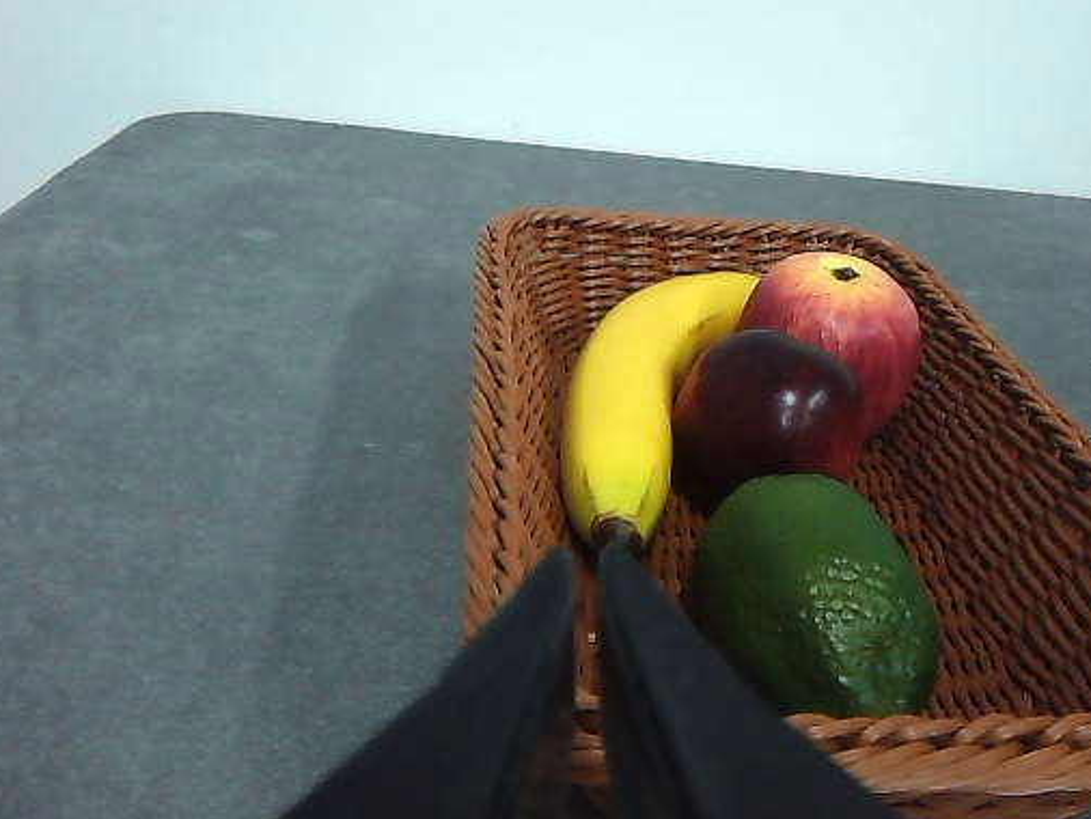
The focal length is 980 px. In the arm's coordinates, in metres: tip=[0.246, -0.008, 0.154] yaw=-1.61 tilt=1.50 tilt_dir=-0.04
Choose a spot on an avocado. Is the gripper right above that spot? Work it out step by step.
Avocado: pixel (809, 595)
Where the gripper would land: below the picture
Error right in the picture ≈ 0.060 m
Error up in the picture ≈ 0.092 m
Picture right, in the arm's axes = (cos(yaw), sin(yaw)) = (cos(-1.61), sin(-1.61)) = (-0.039, -0.999)
Picture up, in the arm's axes = (-sin(yaw), cos(yaw)) = (0.999, -0.039)
Move = error right × picture right + error up × picture up = 0.060 × (-0.039, -0.999) + 0.092 × (0.999, -0.039) = (0.090, -0.064) m
Target = tip + move = (0.246, -0.008) + (0.090, -0.064) = (0.336, -0.072) m
Length of the move = √(0.090² + (-0.064)²) = 0.110 m
Lined up (within 0.02 m)? 0.110 ≥ 0.02, so no
